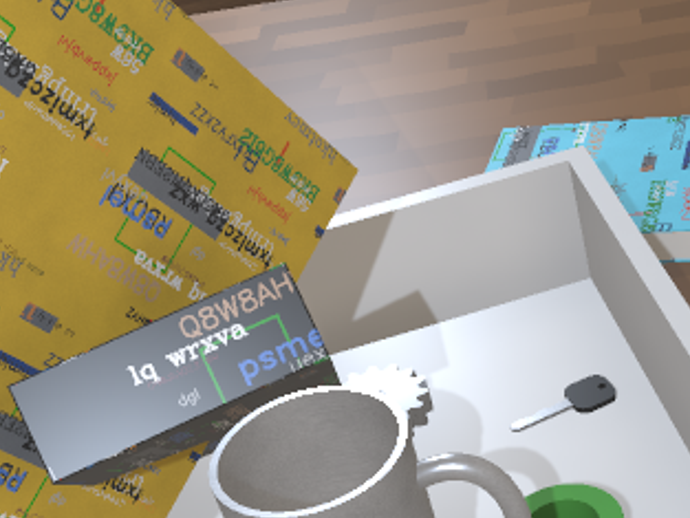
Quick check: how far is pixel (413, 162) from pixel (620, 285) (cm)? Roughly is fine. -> 28
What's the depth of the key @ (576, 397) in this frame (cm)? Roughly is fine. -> 69
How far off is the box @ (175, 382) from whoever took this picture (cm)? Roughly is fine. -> 51
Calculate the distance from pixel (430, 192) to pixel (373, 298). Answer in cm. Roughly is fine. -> 6
